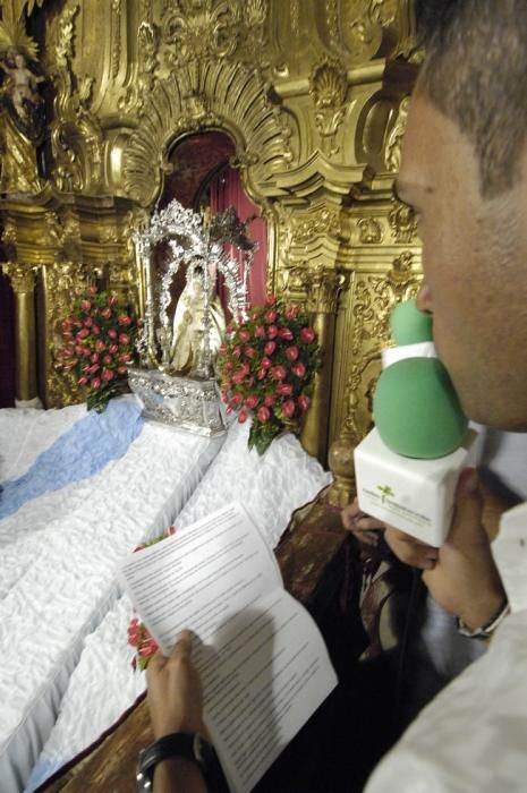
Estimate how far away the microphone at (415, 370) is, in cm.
53.2
